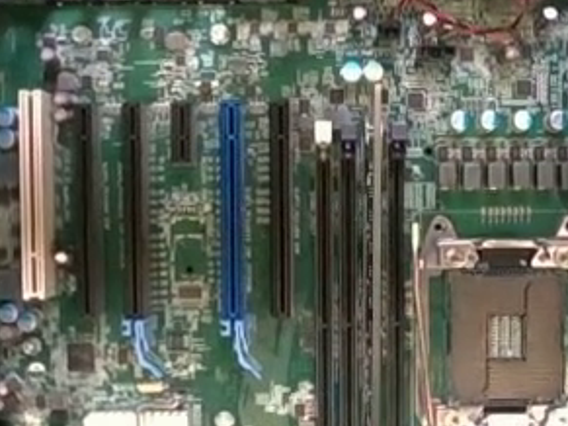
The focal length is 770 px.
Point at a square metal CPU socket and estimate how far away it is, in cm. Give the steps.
Location: (504, 315)
Opposite edges: (508, 274), (508, 407)
Size in pixels = 407 - 274 = 133 px
Real size ≈ 5.7 cm
Depth = focal length * real size / size in pixels = 770 * 5.7 / 133 = 33.0 cm
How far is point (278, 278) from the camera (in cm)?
32.1
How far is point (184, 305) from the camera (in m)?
0.326
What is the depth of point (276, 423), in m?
0.328
